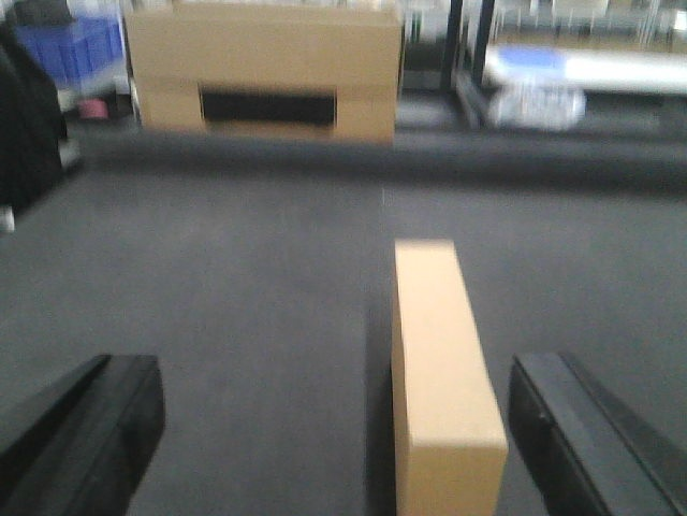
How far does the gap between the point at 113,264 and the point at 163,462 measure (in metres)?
0.336

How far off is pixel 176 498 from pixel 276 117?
2.271ft

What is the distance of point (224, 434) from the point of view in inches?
18.90

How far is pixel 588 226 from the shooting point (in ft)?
2.814

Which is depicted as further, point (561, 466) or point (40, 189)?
point (40, 189)

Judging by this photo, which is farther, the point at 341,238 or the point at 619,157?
the point at 619,157

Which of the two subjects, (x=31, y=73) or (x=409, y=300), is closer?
(x=409, y=300)

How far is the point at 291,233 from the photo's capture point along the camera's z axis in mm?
799

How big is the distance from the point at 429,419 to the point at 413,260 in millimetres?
180

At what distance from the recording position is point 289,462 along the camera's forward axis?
1.496 feet

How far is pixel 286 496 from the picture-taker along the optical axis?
1.407 ft

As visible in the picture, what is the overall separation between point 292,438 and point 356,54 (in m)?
0.661

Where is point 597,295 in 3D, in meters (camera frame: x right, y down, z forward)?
(0.337, 0.078, 0.691)

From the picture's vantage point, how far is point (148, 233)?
2.577ft

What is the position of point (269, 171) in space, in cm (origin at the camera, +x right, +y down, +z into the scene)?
(-12.3, -11.9, 99.3)

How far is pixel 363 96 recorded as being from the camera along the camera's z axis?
0.951 metres

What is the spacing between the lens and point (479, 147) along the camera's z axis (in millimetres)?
953

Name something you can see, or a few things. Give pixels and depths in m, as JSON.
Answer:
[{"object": "brown carton", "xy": [267, 69], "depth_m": 0.926}]
